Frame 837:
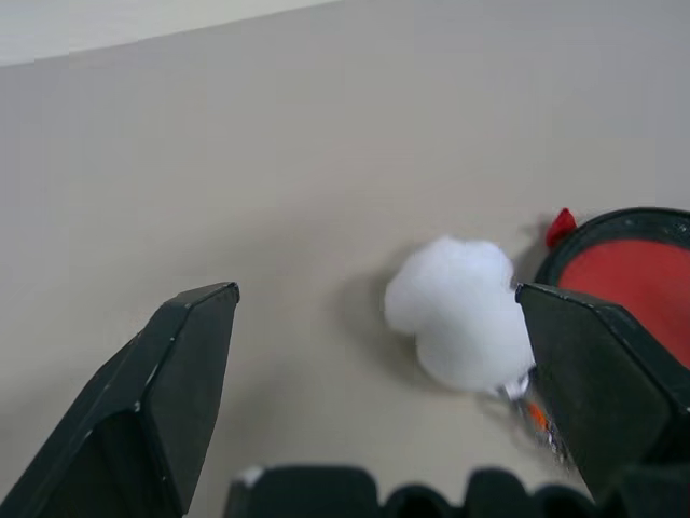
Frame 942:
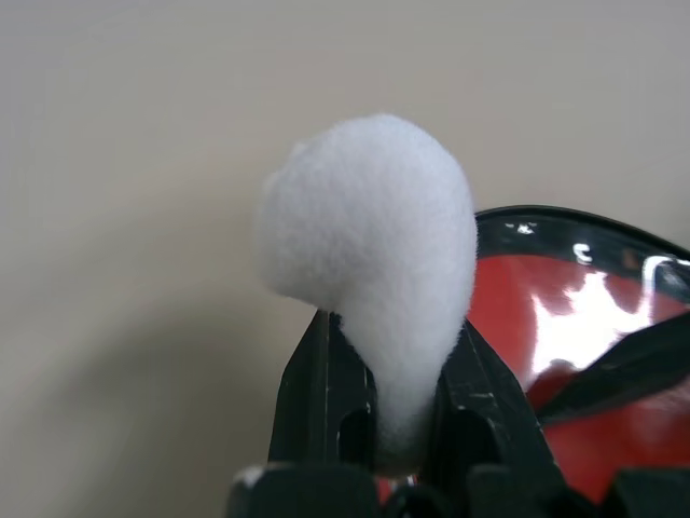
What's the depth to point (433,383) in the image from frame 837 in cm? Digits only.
17.7
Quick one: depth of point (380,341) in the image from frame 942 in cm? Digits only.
6.3
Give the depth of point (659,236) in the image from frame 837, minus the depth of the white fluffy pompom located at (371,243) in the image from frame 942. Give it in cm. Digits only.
17.4
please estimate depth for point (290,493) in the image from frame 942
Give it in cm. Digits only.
5.0
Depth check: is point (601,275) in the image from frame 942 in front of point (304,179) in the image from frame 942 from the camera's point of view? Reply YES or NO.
NO
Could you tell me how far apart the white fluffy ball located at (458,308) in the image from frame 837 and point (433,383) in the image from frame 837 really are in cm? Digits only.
3.3
